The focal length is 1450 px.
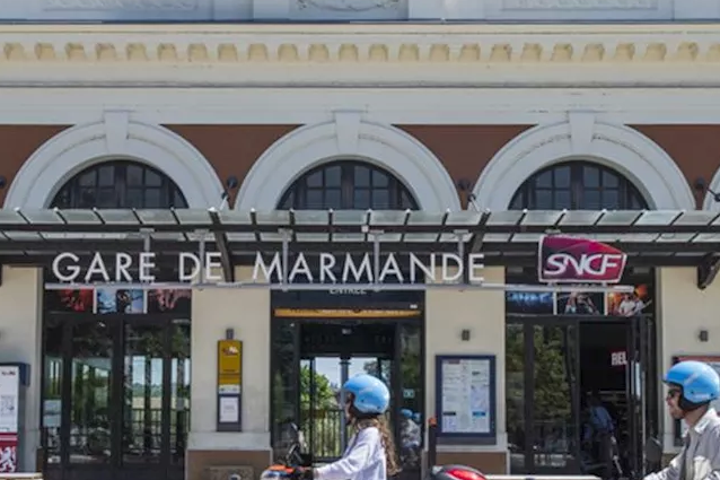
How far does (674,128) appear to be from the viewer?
2262 cm

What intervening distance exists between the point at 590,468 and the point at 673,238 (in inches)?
198

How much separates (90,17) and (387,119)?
16.5 ft

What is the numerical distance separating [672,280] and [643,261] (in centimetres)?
61

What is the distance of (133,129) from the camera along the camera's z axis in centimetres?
2265

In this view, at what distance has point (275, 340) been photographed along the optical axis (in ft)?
74.0

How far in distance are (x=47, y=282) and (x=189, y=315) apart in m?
2.22

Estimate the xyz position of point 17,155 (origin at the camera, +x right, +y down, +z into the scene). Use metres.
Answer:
(-5.38, -1.33, 22.71)

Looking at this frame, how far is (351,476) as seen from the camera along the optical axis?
30.2ft

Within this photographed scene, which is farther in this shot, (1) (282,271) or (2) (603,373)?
(2) (603,373)

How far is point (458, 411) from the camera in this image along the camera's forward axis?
22.0 metres

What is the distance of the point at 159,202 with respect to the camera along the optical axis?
895 inches

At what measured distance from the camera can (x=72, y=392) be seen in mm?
22738

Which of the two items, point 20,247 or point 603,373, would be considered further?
point 603,373

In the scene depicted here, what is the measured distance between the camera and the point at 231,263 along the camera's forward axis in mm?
21500

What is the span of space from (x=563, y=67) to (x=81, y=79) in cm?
756

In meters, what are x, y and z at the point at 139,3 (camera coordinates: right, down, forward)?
(-3.54, -3.78, 23.24)

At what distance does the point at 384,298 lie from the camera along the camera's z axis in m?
22.5

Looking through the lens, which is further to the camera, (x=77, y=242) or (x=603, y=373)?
(x=603, y=373)

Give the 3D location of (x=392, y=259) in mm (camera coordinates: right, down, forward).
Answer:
(444, 266, 20034)

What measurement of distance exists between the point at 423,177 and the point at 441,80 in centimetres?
157
